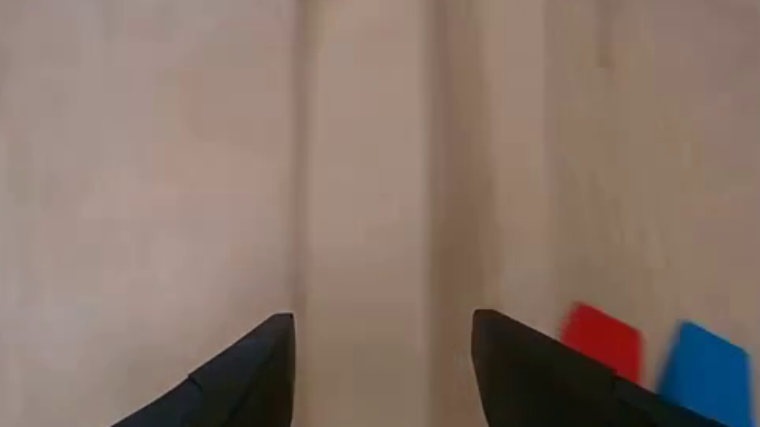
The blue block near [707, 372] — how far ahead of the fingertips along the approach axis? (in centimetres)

approx. 6 cm

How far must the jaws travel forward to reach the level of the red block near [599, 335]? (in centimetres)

approx. 6 cm

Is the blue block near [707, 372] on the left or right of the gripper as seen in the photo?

right

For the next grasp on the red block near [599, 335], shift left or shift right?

right

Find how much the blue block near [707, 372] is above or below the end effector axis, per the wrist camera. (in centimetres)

down by 4 cm

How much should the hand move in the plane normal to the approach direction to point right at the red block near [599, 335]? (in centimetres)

right by 8 cm, then down by 3 cm

